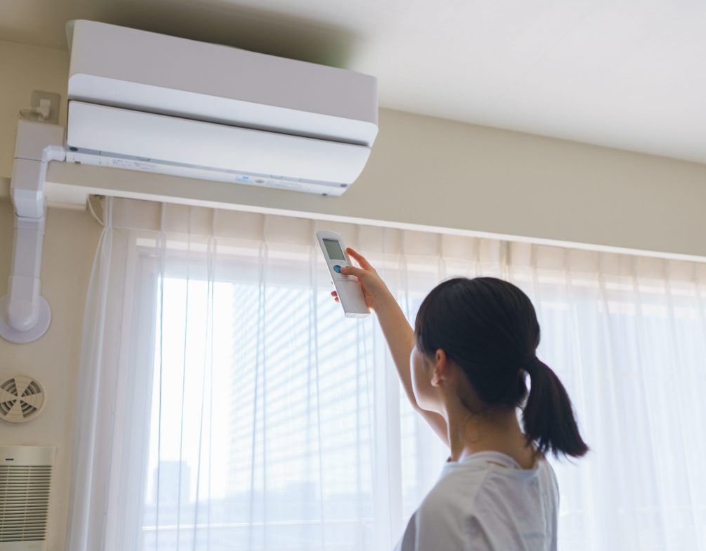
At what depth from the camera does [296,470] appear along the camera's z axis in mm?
2087

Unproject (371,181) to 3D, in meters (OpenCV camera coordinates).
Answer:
(0.06, -0.29, 2.23)

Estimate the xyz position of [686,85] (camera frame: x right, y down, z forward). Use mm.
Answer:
(1044, -595, 2228)

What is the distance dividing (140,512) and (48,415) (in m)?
0.36

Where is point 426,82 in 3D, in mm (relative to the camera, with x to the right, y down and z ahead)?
(226, -591, 2177)

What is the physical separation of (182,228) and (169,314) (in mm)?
272

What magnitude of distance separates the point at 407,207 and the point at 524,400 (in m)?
1.32

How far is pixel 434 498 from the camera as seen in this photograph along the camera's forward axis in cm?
86

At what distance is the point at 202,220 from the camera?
219cm

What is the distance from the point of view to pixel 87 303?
1989 millimetres

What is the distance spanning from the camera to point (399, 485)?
2.22 meters

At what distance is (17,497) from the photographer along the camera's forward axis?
5.95ft

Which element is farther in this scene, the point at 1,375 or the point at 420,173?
the point at 420,173

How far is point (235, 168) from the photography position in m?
1.95

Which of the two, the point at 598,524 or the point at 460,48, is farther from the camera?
the point at 598,524

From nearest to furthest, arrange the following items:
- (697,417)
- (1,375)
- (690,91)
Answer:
(1,375) < (690,91) < (697,417)

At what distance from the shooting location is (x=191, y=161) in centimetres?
191

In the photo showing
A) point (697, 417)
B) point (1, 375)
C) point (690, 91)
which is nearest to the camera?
point (1, 375)

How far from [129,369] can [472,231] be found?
3.76ft

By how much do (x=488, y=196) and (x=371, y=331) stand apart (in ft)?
1.96

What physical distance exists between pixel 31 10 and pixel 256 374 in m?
1.15

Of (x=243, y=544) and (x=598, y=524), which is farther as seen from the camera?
(x=598, y=524)

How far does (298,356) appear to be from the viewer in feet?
7.15
